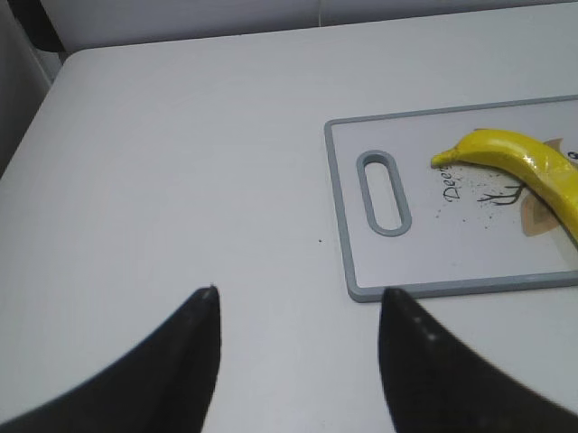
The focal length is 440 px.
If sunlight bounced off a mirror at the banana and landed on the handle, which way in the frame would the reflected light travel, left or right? Left
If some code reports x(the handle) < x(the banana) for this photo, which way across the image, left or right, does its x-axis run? Right
